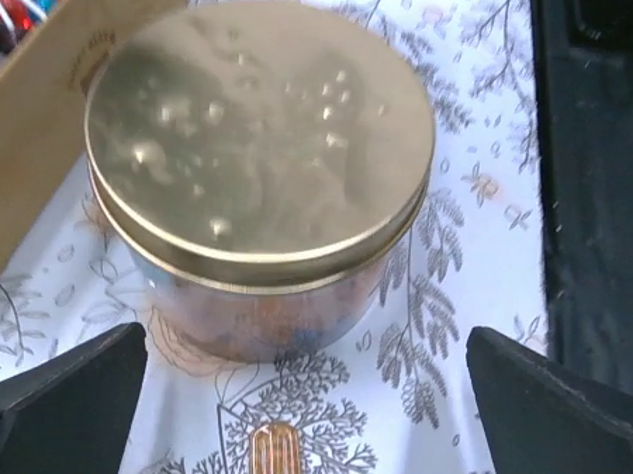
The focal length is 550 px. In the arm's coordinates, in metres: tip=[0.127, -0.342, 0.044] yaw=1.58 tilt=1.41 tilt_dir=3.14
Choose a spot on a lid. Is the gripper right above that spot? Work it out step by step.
Lid: at (260, 132)
Where the gripper would land: (305, 337)
Gap right in the image ≈ -0.013 m
Gap up in the image ≈ 0.029 m
Image right, in the arm's axes = (cos(yaw), sin(yaw)) = (cos(1.58), sin(1.58)) = (-0.009, 1.000)
Image up, in the arm's axes = (-sin(yaw), cos(yaw)) = (-1.000, -0.009)
Move = gap right · image right + gap up · image up = -0.013 · (-0.009, 1.000) + 0.029 · (-1.000, -0.009) = (-0.029, -0.013) m
Target = tip + move = (0.127, -0.342) + (-0.029, -0.013) = (0.098, -0.355) m
Length of the move = √((-0.029)² + (-0.013)²) = 0.032 m
Lined up (within 0.02 m)? 0.032 ≥ 0.02, so no
